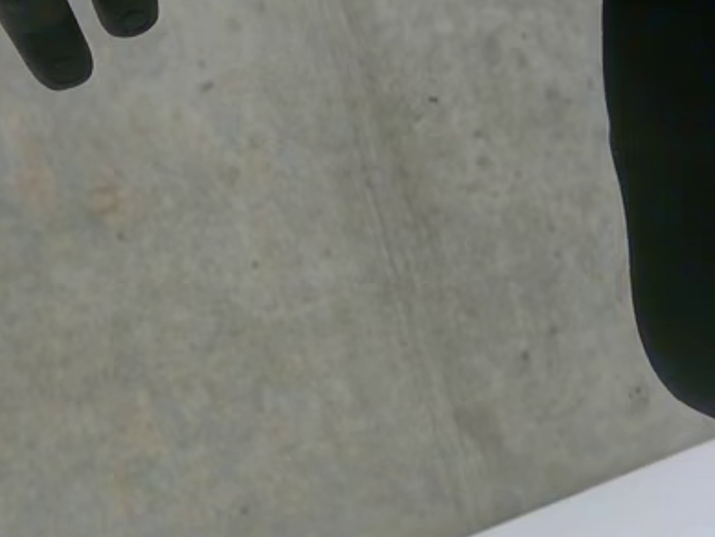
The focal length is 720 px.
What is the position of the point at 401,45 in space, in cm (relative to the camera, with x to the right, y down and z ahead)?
(4.3, -22.0, 70.6)

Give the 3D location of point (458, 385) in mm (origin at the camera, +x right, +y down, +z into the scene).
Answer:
(100, 116, 719)

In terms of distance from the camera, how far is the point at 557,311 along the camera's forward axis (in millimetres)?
744

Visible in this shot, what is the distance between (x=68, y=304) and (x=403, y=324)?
1.015ft

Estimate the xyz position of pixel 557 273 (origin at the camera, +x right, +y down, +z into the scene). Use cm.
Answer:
(20.6, 0.5, 74.4)

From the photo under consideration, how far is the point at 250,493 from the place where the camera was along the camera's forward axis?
2.206ft

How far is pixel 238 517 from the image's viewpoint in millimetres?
670

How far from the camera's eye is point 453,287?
28.26 inches

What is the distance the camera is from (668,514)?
65.4 centimetres

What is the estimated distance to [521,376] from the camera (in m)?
0.735

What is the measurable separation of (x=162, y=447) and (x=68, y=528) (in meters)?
0.105

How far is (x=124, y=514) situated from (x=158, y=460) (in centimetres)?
5.5

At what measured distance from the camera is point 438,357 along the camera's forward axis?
715 millimetres

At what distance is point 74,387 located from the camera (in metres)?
0.638

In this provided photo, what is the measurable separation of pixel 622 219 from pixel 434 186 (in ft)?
0.693

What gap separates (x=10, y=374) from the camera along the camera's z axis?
0.625m

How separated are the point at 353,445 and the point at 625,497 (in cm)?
27.2

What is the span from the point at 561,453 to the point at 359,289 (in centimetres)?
27.3
